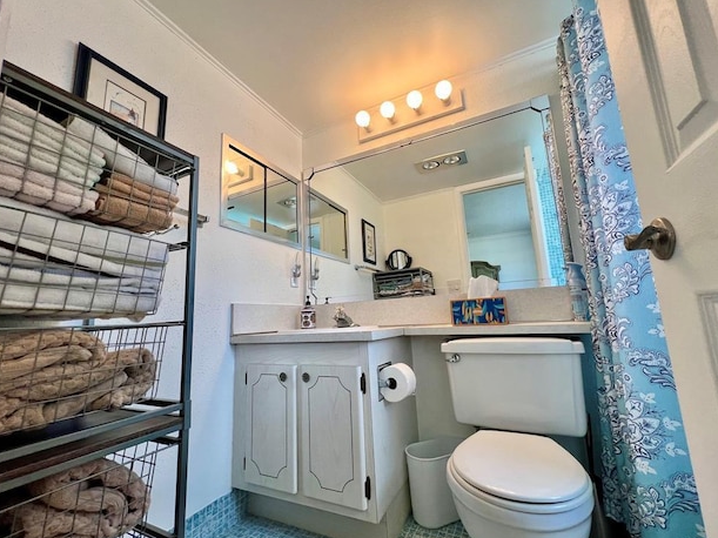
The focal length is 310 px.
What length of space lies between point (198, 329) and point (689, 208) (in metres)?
1.48

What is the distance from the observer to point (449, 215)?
1.79m

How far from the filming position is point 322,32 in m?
1.46

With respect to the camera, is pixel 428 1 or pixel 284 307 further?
pixel 284 307

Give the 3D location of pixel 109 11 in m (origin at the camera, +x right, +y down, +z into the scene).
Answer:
(-0.94, -0.98, 1.19)

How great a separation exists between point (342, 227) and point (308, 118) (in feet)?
2.48

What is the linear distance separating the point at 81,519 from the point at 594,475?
1.65 m

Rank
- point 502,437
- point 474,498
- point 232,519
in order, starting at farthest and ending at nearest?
point 232,519, point 502,437, point 474,498

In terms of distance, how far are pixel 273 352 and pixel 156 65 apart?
1.32 m

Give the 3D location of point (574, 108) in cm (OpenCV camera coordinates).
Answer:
(83, -62, 119)

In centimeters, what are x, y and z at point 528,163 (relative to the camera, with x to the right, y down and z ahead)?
(89, -55, 162)

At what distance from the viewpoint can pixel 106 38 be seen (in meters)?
1.16

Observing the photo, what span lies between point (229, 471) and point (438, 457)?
36.4 inches

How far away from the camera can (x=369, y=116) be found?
6.42 feet

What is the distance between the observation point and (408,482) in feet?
4.55

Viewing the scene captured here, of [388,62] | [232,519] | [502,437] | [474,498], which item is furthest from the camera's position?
[388,62]

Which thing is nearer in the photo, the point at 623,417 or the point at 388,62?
the point at 623,417

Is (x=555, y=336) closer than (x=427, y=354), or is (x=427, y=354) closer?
(x=555, y=336)

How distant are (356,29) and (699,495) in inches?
72.0

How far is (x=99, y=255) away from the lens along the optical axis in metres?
0.67

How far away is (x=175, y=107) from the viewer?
4.51ft

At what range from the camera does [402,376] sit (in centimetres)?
121

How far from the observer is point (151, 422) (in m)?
0.76
